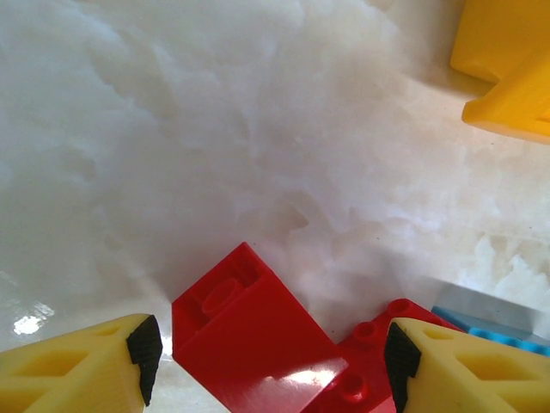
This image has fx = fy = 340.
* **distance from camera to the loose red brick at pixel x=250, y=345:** 8.5 cm
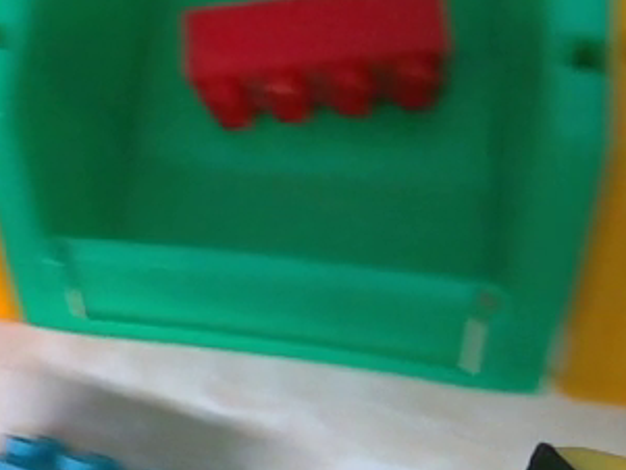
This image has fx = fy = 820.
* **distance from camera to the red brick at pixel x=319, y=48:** 19.8 cm
